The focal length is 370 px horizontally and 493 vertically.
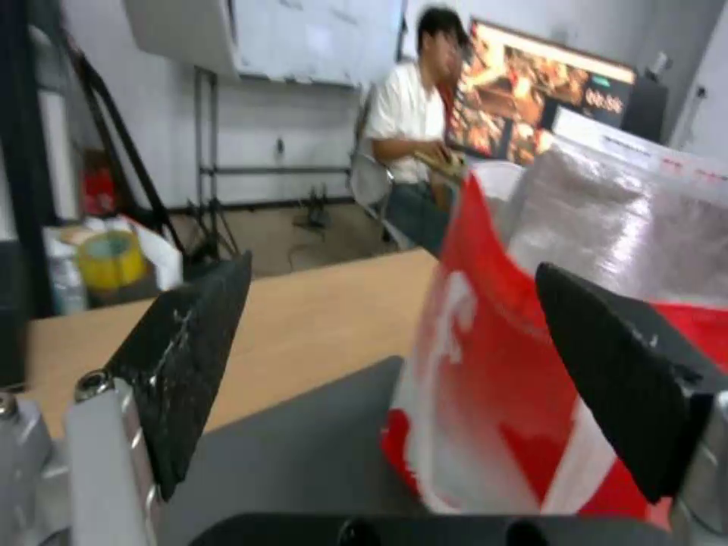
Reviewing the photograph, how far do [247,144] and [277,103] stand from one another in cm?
33.8

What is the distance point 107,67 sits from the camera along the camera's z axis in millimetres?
2175

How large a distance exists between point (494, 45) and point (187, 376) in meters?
1.580

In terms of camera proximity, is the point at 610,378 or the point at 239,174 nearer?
the point at 610,378

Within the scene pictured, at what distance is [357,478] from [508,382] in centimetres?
24.0

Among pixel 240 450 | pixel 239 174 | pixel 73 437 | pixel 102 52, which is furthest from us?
pixel 239 174

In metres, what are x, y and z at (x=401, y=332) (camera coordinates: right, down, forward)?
(0.070, 0.078, 0.661)

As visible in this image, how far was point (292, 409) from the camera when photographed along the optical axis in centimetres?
48.0

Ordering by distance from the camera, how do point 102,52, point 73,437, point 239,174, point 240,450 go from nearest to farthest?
point 73,437 < point 240,450 < point 102,52 < point 239,174

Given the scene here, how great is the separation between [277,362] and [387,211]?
1.583 meters

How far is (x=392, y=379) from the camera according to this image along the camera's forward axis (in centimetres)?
56.2

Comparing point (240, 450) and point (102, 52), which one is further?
point (102, 52)

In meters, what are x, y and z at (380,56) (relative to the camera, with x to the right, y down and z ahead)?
(0.153, -1.404, 3.168)

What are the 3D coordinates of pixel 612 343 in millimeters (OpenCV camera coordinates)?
(61, 13, 89)

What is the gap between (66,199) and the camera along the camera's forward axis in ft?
4.661

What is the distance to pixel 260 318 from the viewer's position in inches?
24.05

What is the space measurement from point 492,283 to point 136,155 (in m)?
2.060

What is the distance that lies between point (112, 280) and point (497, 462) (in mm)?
844

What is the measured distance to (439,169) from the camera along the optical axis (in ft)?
5.573

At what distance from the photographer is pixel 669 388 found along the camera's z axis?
7.4 centimetres

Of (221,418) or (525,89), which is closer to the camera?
(221,418)

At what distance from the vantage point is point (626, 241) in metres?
0.465

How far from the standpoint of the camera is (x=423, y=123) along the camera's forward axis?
214.0 cm
